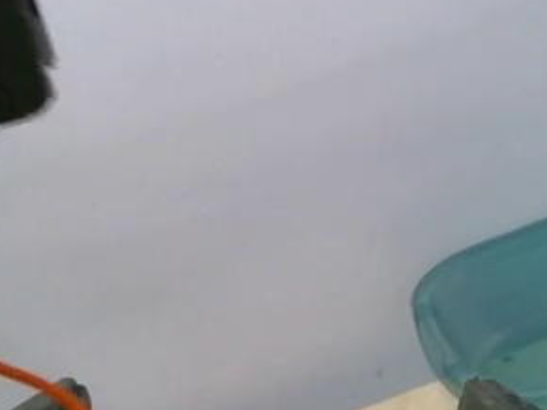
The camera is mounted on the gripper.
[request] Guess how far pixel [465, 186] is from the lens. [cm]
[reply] Somewhere near 69.9 cm.
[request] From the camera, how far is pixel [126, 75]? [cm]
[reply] Approximately 65.0 cm.
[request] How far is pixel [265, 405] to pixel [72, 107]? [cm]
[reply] ~31.4 cm
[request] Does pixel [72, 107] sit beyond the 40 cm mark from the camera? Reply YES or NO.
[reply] YES
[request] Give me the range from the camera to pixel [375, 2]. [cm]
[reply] About 65.2 cm from the camera.
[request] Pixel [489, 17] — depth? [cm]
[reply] It's roughly 66.2 cm from the lens.
